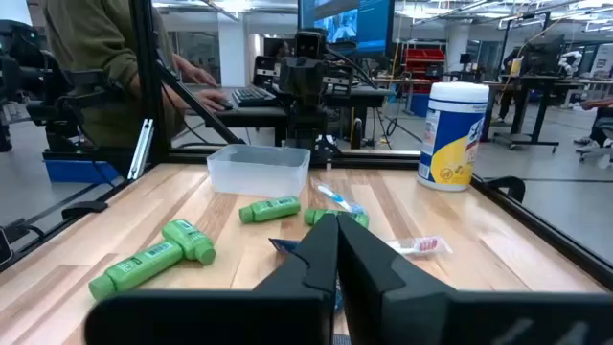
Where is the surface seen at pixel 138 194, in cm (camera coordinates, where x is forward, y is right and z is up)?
(58.1, -31.8, -3.7)

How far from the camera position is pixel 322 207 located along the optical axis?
1.789ft

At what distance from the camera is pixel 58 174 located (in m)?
2.808

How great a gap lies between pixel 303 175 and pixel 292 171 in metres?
0.051

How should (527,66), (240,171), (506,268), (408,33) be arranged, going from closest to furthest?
(506,268) → (240,171) → (527,66) → (408,33)

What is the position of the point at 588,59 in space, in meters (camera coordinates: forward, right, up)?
(4.130, 3.802, 1.541)

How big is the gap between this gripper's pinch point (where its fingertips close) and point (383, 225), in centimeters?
40.2

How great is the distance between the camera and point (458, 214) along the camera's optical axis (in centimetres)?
53.2

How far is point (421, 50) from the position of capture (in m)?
4.746

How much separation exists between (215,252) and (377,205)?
0.974 feet

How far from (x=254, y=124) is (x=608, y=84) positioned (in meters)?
4.973

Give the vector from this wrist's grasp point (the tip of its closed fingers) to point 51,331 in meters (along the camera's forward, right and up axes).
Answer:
(0.178, -0.250, -0.128)

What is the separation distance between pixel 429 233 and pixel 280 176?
0.265 m

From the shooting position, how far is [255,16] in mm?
5029

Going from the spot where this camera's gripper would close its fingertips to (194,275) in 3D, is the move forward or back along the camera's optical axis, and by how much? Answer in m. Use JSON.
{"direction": "forward", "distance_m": 0.262}

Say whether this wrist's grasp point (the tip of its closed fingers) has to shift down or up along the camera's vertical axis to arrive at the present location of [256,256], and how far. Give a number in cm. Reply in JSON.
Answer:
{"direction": "down", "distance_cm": 9.0}

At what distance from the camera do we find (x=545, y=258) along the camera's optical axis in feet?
1.349

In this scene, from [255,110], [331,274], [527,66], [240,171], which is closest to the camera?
[331,274]

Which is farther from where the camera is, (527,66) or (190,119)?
(527,66)

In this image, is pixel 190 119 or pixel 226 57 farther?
pixel 226 57

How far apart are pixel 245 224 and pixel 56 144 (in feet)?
1.925

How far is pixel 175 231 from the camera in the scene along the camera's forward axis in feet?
1.380

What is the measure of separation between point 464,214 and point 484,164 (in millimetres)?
3561

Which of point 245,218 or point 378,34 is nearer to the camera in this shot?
point 245,218

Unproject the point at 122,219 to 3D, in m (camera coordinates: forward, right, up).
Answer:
(0.492, -0.295, -0.073)

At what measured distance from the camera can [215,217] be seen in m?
0.508

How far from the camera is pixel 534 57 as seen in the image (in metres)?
4.015
